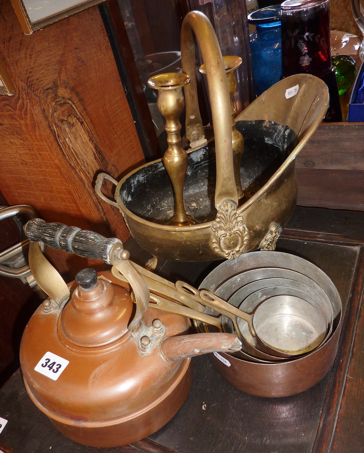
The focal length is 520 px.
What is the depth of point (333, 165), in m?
0.90
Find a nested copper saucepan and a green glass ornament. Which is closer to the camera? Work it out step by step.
Nested copper saucepan: pixel (273, 322), depth ≈ 73.3 cm
Green glass ornament: pixel (344, 71), depth ≈ 106.9 cm
Depths: 73.3 < 106.9
Closer to the camera: nested copper saucepan
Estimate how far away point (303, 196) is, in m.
0.97
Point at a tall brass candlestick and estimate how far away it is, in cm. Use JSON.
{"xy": [174, 136], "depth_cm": 69.3}
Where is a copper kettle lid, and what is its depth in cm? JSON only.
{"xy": [96, 312], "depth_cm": 60.5}
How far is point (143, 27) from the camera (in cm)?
117.1
